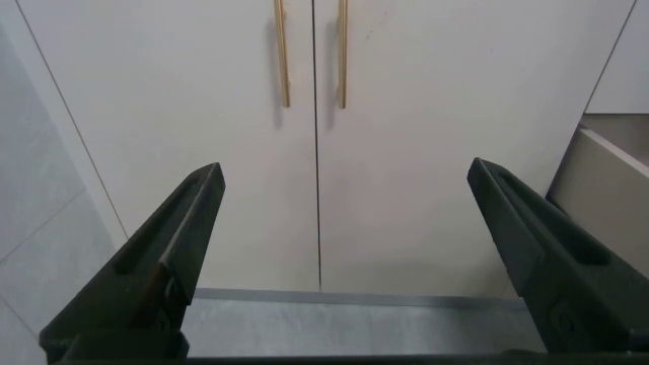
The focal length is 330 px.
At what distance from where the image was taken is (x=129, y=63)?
1.557 feet

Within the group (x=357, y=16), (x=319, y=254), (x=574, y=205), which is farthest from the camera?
(x=319, y=254)

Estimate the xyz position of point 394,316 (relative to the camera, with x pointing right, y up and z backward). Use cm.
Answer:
(18.3, -34.0, -85.1)

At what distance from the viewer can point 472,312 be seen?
2.813 ft

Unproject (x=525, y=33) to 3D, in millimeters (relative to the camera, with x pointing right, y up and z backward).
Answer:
(274, 207, -442)

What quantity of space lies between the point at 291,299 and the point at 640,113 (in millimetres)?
808

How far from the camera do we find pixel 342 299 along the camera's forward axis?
872mm

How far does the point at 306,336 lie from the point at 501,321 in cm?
50.0

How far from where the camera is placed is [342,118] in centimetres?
52.1

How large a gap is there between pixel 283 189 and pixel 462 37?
1.224ft

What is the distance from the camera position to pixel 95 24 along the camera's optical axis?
444 mm

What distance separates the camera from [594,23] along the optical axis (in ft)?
1.42

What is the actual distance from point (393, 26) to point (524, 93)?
0.23 meters

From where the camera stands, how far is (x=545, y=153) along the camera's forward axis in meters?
0.55

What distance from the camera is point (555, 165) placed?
1.836 feet

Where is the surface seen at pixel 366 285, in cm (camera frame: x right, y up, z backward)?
(9.8, -23.2, -76.6)

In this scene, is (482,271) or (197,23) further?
(482,271)

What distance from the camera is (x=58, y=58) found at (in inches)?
18.53

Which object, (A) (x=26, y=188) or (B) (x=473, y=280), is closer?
(A) (x=26, y=188)

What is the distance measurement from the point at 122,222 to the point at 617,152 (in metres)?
0.86

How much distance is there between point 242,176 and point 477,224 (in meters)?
0.46

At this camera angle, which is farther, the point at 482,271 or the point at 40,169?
the point at 482,271

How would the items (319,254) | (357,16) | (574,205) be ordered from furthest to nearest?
1. (319,254)
2. (574,205)
3. (357,16)
